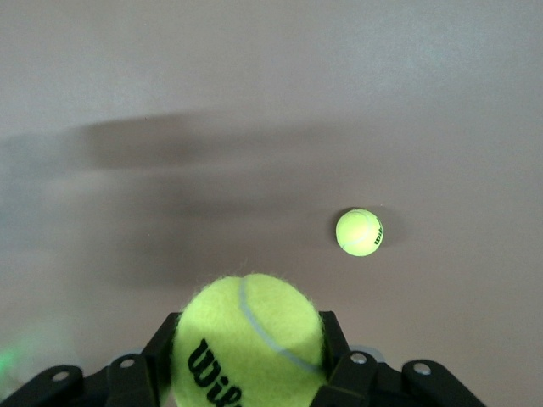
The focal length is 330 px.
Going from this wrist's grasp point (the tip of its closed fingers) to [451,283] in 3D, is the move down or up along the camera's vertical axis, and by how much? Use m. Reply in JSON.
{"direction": "down", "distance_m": 0.064}

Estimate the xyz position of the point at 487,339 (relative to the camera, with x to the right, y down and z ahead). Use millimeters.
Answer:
(349, 220, 529)

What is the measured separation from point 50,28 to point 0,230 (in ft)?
1.431

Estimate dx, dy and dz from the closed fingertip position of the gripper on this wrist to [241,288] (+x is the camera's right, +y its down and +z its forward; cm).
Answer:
(-0.2, -2.7, -3.7)

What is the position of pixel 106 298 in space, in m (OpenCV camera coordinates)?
(-0.350, 0.198, 0.685)

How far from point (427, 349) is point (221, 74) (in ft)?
1.847

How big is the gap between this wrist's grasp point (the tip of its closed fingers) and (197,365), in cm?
5.4

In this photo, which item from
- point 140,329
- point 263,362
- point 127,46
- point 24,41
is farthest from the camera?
point 140,329

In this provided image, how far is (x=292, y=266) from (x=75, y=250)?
44.4cm

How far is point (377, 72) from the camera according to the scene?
0.437 metres

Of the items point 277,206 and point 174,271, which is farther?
point 174,271

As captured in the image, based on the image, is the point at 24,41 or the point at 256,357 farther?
the point at 24,41

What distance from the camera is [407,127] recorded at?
45.1 cm

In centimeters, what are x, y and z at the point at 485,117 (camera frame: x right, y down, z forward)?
(27.8, -11.5, 42.6)

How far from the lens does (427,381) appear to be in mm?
97

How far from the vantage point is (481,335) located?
52.9 centimetres

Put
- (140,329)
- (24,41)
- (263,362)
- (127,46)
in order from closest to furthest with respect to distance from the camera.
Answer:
(263,362) < (127,46) < (24,41) < (140,329)

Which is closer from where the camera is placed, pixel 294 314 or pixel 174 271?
pixel 294 314

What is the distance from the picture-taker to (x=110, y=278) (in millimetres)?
664

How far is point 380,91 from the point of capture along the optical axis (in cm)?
44.4

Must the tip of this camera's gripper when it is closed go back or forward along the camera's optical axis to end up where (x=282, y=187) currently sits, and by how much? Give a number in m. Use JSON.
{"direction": "forward", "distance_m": 0.356}

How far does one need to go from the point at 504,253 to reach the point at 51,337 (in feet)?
3.085

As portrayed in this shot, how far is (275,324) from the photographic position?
11.6 centimetres

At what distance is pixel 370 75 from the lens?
440mm

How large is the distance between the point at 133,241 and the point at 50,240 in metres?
0.197

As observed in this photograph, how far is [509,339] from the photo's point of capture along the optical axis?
521mm

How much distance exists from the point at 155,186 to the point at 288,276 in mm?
279
